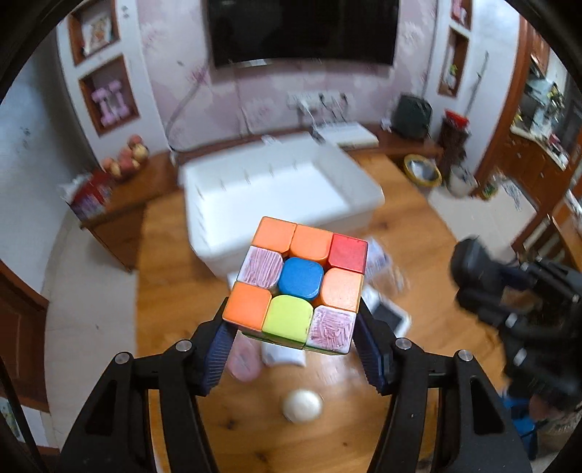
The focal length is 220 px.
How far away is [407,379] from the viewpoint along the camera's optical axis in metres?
0.058

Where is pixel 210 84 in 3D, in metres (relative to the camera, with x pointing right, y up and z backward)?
(-0.419, 0.826, -0.890)

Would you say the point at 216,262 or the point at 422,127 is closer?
the point at 216,262

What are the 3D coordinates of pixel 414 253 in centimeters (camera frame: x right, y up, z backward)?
(22.9, -1.8, -37.3)

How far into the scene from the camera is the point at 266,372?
0.262 metres

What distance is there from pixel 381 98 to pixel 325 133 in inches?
23.26

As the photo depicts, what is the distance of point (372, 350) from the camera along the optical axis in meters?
0.081

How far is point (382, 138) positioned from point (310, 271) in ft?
4.665

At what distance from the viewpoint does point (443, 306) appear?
307 millimetres

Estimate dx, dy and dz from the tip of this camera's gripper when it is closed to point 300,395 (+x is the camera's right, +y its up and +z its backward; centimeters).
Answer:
(1.1, -15.2, -9.7)

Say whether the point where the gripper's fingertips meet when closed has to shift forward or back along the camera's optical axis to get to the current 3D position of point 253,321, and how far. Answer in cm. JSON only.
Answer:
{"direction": "back", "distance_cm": 4.1}

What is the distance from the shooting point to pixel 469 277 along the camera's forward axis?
0.118 metres

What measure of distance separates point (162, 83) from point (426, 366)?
4.354 ft

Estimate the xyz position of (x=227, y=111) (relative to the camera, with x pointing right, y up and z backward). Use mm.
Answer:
(-358, 731, -1052)

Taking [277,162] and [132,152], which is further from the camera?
[132,152]

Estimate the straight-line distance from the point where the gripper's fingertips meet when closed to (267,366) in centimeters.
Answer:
19.2

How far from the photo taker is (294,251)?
10.3 cm

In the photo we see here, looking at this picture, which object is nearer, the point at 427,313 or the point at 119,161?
the point at 427,313

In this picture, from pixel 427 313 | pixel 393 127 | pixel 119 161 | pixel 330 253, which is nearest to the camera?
pixel 330 253

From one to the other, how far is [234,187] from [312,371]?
0.387 m

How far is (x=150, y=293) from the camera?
0.327 meters

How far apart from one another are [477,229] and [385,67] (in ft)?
4.316

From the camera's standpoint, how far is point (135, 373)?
0.060 metres

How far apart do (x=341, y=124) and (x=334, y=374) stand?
1322 millimetres

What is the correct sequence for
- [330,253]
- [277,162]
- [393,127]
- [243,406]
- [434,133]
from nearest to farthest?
[330,253], [243,406], [277,162], [393,127], [434,133]

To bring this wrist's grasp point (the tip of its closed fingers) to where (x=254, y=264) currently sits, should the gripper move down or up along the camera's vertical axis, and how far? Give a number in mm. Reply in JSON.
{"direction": "up", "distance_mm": 25}

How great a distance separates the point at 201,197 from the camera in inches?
17.70
